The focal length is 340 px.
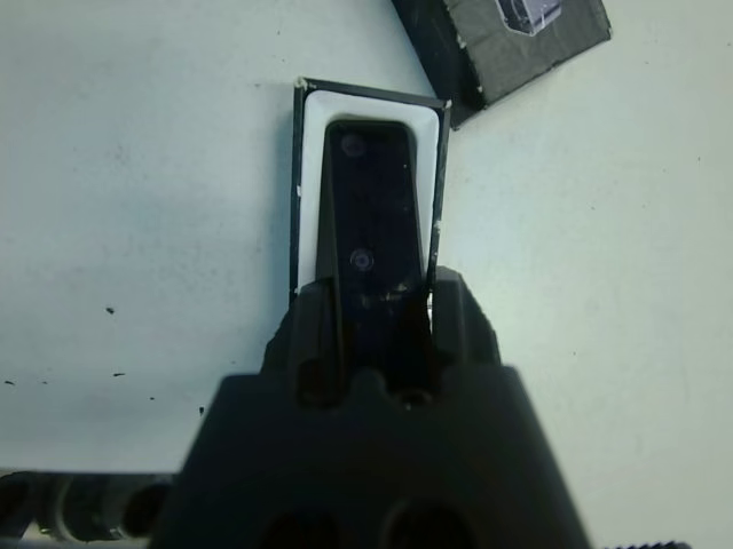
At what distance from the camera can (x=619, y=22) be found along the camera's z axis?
0.451ft

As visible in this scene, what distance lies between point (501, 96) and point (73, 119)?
0.450 feet

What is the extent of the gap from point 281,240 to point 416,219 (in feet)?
0.174

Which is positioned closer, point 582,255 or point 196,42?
point 196,42

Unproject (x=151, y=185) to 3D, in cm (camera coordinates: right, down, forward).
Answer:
(-7.6, -3.6, 11.4)

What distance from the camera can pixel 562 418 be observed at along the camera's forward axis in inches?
6.62

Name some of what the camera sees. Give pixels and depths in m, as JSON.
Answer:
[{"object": "shallow black white-lined box", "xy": [307, 183], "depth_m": 0.103}]

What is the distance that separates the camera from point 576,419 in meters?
0.170

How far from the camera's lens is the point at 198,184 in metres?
0.117

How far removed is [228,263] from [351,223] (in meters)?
0.053

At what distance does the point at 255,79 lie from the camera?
4.52 inches

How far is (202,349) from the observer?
0.418 feet

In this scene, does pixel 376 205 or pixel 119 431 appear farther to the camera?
pixel 119 431

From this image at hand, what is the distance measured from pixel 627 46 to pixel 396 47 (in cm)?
10.2

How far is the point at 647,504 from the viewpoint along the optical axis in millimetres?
195

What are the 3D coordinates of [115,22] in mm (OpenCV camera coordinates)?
(-83, -86, 104)

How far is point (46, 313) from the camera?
11.4cm

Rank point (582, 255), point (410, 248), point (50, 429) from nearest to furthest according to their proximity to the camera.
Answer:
point (410, 248) < point (50, 429) < point (582, 255)
